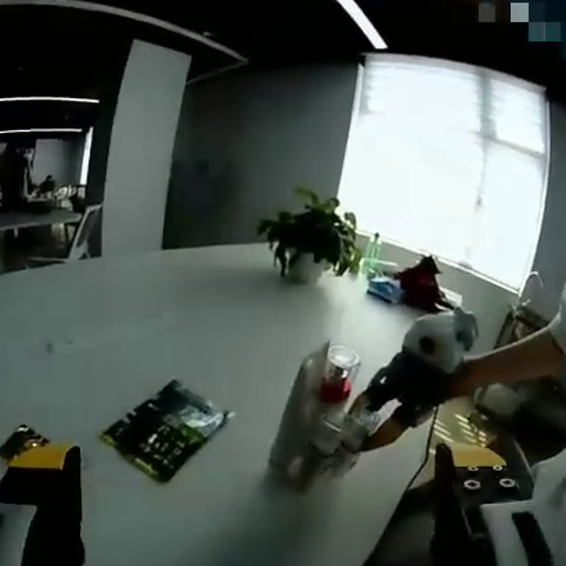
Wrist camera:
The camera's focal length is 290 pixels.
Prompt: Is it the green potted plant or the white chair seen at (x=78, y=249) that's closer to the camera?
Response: the green potted plant

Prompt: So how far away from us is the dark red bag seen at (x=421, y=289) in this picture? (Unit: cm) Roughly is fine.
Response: 106 cm

